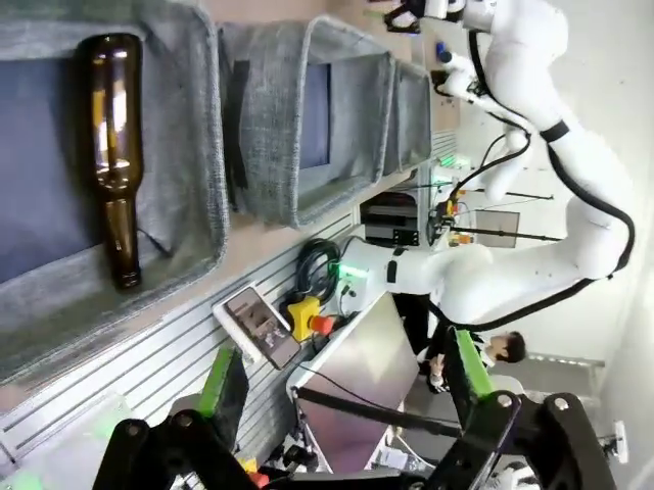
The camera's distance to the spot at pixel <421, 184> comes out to 1895 millimetres.
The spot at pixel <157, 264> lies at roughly 310 millimetres from the camera.
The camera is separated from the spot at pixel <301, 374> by 781 millimetres.
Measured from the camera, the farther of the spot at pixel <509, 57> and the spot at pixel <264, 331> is the spot at pixel <264, 331>.
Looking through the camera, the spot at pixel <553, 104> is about 455 millimetres away.
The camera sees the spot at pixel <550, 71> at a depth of 2555 millimetres.
